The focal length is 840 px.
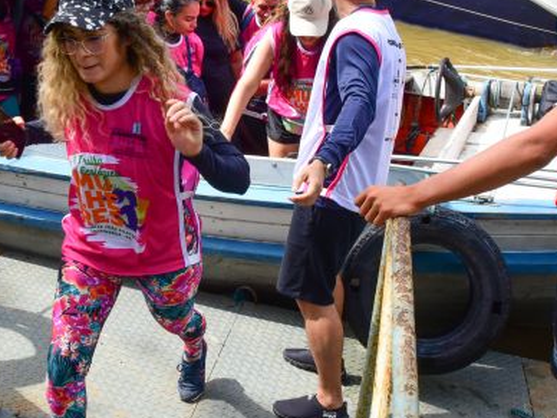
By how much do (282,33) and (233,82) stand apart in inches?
46.8

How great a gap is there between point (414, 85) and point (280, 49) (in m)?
2.15

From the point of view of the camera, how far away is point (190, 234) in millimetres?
2957

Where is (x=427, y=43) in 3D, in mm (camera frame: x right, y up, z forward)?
(2045, 2297, 11871)

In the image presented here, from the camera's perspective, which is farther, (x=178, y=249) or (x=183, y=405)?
(x=183, y=405)

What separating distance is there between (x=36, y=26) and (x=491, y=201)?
126 inches

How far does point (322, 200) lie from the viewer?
10.9 feet

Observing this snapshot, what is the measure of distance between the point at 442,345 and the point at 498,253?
1.70 feet

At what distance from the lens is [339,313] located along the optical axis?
11.9 ft

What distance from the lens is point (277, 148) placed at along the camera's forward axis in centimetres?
473

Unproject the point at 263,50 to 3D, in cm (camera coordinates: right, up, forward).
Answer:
(-7, 78, 415)

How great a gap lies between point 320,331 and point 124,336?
1.21m

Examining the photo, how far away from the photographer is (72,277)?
9.34 ft

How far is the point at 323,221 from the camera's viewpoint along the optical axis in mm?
3338

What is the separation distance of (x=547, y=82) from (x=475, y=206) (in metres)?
1.41

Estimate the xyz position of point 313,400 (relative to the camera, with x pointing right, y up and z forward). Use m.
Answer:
(0.14, -0.81, 3.71)

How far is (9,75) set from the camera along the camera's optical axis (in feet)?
17.5

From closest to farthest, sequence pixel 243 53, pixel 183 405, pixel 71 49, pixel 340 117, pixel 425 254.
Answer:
pixel 71 49, pixel 340 117, pixel 183 405, pixel 425 254, pixel 243 53

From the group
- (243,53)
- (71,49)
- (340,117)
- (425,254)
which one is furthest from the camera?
(243,53)

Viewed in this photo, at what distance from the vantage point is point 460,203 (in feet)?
15.2

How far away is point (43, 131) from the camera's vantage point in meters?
3.38

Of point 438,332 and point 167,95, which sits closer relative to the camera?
point 167,95
